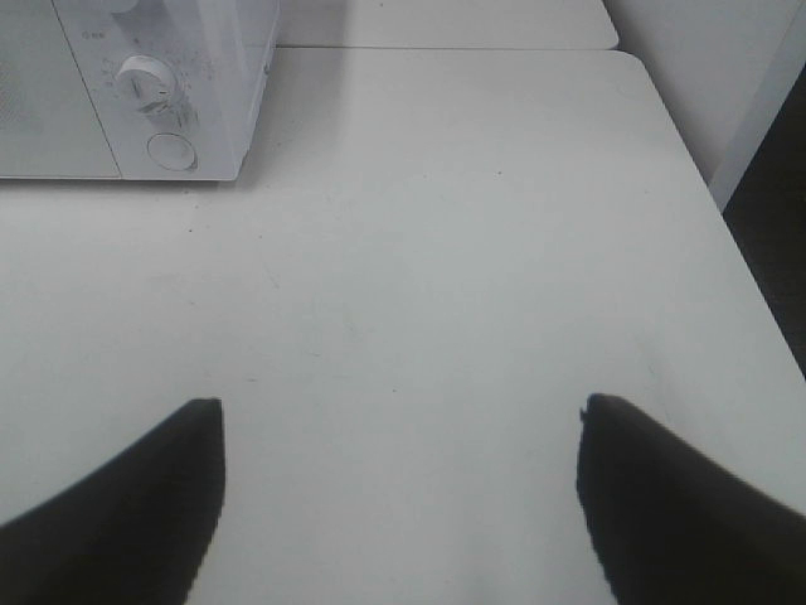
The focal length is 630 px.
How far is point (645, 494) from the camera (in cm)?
9.4
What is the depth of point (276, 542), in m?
0.34
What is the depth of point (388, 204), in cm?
52.2
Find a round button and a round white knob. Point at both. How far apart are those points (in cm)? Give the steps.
Round button: at (171, 150), depth ~ 49.1 cm
Round white knob: at (146, 82), depth ~ 42.9 cm
Gap in the image plane ~ 3.4 cm
Depth gap = 49.1 - 42.9 = 6.2 cm
Straight-line distance = sqrt(gap in the image plane**2 + depth gap**2) = sqrt(3.4**2 + 6.2**2) = 7.1 cm
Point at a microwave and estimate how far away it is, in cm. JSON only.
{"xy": [121, 88], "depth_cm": 43.3}
